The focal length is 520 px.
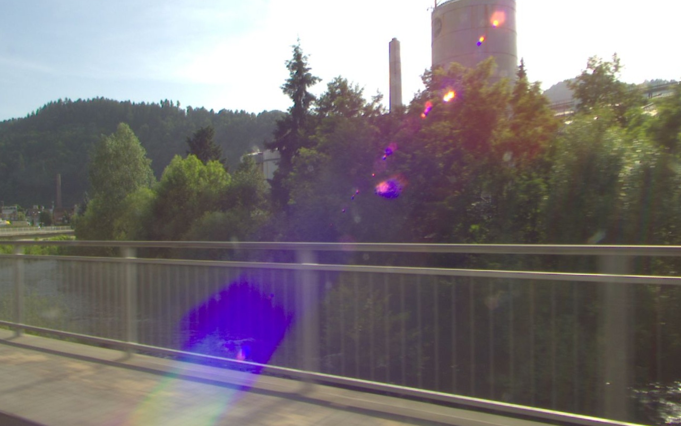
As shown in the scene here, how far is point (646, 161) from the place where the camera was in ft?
60.3

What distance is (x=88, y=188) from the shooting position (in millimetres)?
50538

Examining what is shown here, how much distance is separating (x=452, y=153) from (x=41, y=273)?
21.2 metres

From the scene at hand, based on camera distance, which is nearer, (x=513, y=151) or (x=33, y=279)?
(x=33, y=279)

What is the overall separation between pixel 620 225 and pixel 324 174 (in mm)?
13569

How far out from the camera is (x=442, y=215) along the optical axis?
78.6 ft

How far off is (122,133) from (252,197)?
21.9m

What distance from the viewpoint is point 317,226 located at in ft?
89.7

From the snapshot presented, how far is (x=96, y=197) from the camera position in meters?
52.4

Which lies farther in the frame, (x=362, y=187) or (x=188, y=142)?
(x=188, y=142)

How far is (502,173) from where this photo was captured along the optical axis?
23488mm

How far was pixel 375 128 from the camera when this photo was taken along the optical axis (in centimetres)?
3168

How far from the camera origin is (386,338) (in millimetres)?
22656

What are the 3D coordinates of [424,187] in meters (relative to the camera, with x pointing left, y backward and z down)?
(-4.75, -30.03, -1.38)

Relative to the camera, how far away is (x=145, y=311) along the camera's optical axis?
5206 mm

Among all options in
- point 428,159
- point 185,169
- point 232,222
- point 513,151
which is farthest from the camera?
point 185,169

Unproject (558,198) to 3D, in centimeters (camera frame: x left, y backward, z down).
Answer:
(-867, -2137, -54)

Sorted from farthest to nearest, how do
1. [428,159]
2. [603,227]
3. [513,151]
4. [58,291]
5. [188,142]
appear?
[188,142], [428,159], [513,151], [603,227], [58,291]

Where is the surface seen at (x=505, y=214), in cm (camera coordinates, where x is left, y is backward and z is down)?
(-791, -2566, 11)

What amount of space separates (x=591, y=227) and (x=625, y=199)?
1.56m

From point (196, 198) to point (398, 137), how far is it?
17983 millimetres

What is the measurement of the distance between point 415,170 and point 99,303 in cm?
2205

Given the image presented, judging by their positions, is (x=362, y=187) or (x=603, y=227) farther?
(x=362, y=187)
